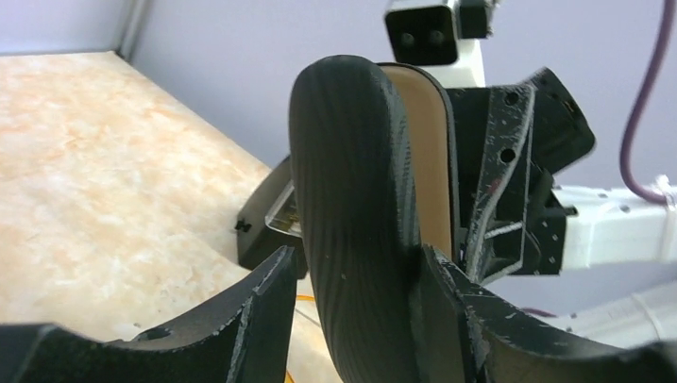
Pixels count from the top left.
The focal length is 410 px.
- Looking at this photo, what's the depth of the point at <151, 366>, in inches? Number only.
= 1.8
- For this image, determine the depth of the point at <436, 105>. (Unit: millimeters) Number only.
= 160
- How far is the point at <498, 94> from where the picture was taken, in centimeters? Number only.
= 21.6
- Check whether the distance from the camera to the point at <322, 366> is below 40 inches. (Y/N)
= Y
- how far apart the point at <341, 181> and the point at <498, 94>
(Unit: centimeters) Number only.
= 13.1
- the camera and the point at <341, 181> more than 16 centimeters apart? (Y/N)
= N
